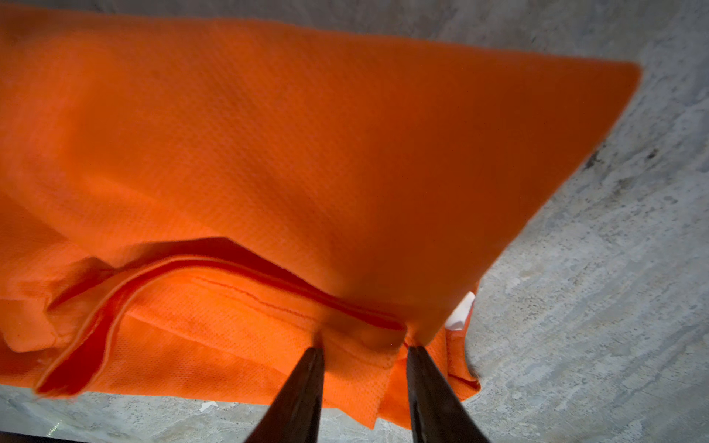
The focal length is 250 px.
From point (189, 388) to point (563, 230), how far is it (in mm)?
212

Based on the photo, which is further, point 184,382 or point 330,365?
point 184,382

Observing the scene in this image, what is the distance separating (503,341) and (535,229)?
67 millimetres

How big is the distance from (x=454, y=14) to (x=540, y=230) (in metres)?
0.087

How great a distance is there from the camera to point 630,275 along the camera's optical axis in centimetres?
11.6

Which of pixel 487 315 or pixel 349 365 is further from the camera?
pixel 487 315

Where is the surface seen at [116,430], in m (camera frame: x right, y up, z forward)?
(-0.220, -0.178, 0.225)

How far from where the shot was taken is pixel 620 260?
4.47 inches

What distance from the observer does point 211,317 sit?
106 millimetres

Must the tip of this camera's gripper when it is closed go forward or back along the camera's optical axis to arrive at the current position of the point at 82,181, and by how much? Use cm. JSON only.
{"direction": "back", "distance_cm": 2.8}

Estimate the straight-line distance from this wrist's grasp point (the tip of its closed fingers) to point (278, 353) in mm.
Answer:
38

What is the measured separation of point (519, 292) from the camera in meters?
0.124

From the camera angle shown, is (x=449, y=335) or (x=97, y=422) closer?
(x=449, y=335)

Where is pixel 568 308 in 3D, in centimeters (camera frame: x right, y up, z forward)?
(10.6, -4.3, 12.6)

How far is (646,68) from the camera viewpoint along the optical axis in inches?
3.22

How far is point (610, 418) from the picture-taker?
161mm

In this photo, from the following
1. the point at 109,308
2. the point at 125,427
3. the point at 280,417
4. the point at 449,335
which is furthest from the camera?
the point at 125,427

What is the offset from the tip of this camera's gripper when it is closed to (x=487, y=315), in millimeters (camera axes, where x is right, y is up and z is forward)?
(67, 3, 37)

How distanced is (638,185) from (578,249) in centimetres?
3.1

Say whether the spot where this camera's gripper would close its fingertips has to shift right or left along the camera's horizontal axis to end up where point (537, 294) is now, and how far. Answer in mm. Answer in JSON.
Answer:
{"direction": "right", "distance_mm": 88}

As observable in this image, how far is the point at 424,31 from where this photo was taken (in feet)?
0.268

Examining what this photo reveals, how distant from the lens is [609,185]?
3.95 inches

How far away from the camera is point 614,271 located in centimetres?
11.6

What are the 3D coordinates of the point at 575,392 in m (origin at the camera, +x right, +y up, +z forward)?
(0.133, -0.100, 0.153)

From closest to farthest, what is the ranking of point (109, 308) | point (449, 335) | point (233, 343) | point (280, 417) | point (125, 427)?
point (280, 417)
point (109, 308)
point (233, 343)
point (449, 335)
point (125, 427)

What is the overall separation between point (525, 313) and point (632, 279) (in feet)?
0.159
